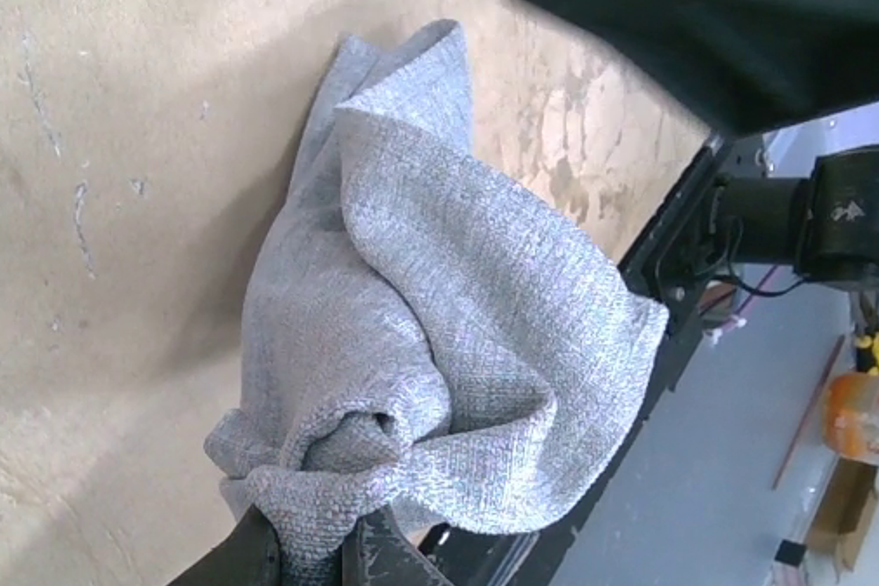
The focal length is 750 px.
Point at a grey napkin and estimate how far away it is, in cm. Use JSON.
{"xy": [450, 332], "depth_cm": 17.2}
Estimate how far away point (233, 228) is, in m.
0.278
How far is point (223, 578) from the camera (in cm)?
9.2
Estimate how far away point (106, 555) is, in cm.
26.2
